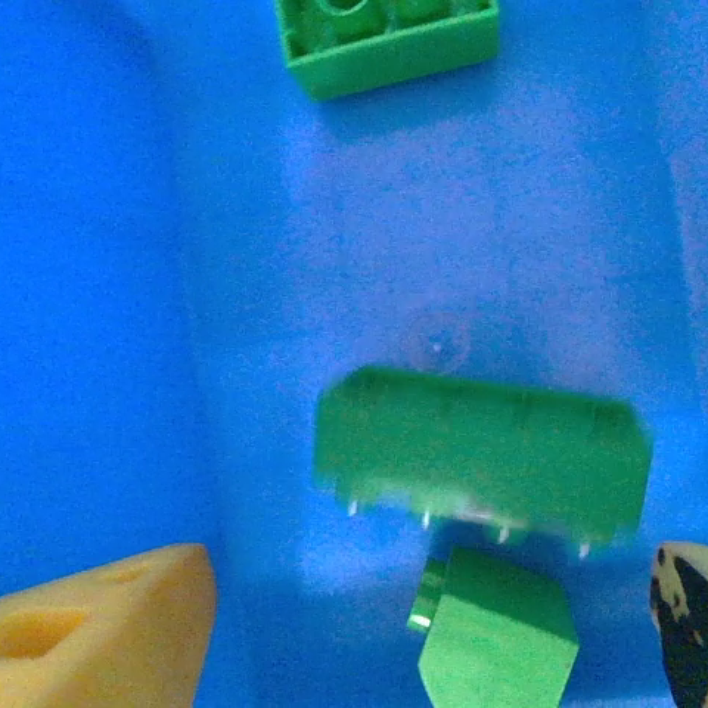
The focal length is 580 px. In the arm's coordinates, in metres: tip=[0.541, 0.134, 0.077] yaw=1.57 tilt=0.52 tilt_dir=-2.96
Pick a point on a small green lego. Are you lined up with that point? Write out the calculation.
Small green lego: at (496, 642)
Going straight down, the gripper lands at: (452, 505)
Error right in the image ≈ 0.011 m
Error up in the image ≈ -0.021 m
Image right, in the arm's axes = (cos(yaw), sin(yaw)) = (cos(1.57), sin(1.57)) = (0.001, 1.000)
Image up, in the arm's axes = (-sin(yaw), cos(yaw)) = (-1.000, 0.001)
Move = error right * image right + error up * image up = 0.011 * (0.001, 1.000) + (-0.021) * (-1.000, 0.001) = (0.021, 0.011) m
New position = tip + move = (0.541, 0.134) + (0.021, 0.011) = (0.562, 0.145) m
Distance to move = sqrt(0.021^2 + 0.011^2) = 0.024 m
Lined up (within 0.02 m)? 0.024 >= 0.02, so no
